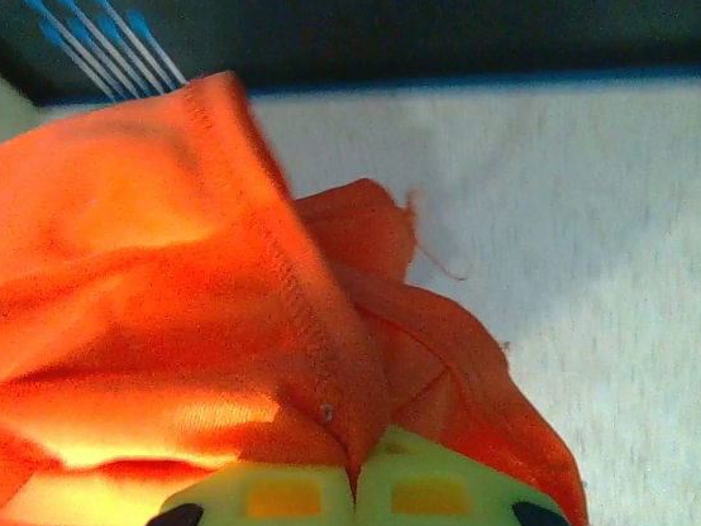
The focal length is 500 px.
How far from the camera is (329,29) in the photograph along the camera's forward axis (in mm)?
419

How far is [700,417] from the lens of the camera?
0.293m

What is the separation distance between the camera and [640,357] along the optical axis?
313mm

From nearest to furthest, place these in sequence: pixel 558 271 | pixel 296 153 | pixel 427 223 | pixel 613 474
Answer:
pixel 613 474, pixel 558 271, pixel 427 223, pixel 296 153

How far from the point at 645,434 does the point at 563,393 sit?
50 mm

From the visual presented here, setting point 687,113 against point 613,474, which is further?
point 687,113

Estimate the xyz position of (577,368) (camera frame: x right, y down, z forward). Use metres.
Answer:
(0.148, 0.069, 0.322)

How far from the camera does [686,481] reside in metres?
0.284

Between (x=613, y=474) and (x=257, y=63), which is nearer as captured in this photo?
(x=613, y=474)

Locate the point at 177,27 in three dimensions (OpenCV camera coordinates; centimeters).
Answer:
(-15.8, -21.5, 44.9)

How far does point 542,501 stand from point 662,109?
0.399 metres

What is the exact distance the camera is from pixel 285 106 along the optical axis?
47.9 centimetres

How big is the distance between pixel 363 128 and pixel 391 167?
5.1 cm

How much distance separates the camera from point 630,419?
0.303 meters

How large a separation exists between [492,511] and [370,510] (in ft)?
0.050

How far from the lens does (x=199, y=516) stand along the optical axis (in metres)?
0.060

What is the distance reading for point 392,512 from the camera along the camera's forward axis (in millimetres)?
63

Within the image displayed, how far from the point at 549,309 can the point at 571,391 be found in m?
0.056

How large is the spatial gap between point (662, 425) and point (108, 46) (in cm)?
56.6

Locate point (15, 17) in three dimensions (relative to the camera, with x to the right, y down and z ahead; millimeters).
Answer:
(-324, -239, 475)

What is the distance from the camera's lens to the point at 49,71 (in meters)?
0.547

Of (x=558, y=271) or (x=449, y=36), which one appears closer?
(x=558, y=271)

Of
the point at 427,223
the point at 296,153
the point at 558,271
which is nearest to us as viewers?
the point at 558,271
